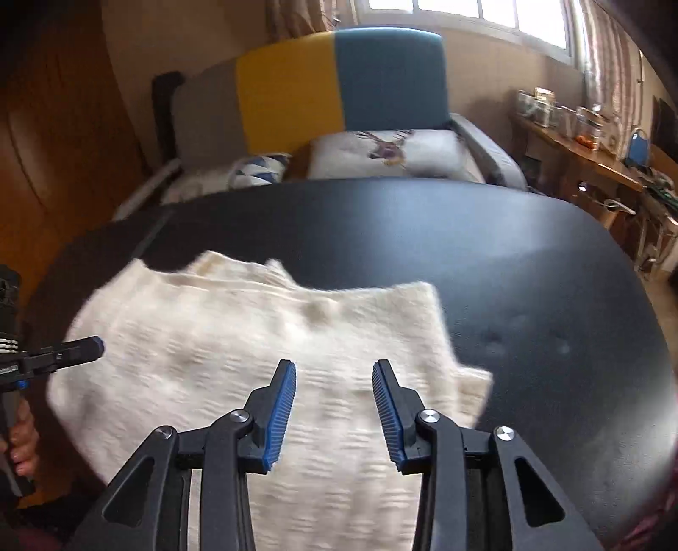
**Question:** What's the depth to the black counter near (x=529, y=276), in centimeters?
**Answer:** 24.8 centimeters

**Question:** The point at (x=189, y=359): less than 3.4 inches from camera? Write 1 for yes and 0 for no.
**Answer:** 0

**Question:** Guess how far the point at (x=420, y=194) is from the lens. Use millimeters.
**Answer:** 376 millimeters

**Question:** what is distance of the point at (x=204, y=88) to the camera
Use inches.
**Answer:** 28.3 inches

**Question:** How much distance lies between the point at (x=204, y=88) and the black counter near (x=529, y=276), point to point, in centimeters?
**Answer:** 123.0 centimeters

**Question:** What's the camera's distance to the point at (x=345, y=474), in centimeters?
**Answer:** 14.8 centimeters

